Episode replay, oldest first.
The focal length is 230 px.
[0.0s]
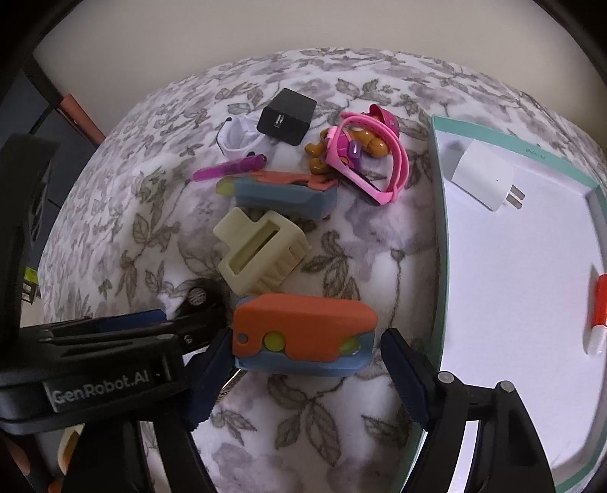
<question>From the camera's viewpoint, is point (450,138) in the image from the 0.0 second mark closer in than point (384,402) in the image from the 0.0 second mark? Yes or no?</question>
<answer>No</answer>
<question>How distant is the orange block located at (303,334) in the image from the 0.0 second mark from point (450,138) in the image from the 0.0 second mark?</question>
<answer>0.189 m</answer>
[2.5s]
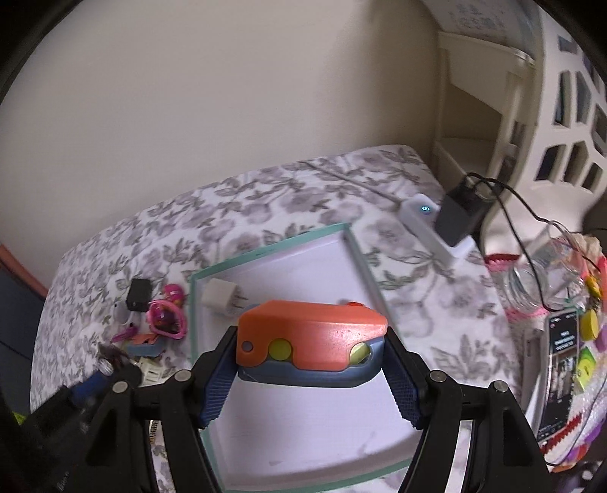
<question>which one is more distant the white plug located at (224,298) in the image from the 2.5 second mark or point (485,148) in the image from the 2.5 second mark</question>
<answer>Point (485,148) in the image from the 2.5 second mark</answer>
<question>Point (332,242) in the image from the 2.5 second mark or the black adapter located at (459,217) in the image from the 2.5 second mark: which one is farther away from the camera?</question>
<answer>Point (332,242) in the image from the 2.5 second mark</answer>
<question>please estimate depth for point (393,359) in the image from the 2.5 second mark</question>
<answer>0.091 m</answer>
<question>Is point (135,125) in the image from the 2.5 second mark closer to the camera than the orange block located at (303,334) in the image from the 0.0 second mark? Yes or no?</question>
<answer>No</answer>
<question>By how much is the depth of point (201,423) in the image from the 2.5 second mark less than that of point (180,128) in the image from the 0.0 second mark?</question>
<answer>0.209 m</answer>
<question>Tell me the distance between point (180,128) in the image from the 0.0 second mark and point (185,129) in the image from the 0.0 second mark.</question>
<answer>0.018 m</answer>
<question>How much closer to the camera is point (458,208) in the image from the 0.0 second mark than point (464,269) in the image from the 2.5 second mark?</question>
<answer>0.128 m</answer>
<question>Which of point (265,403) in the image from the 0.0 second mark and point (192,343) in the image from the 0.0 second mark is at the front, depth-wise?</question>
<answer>Point (192,343) in the image from the 0.0 second mark</answer>
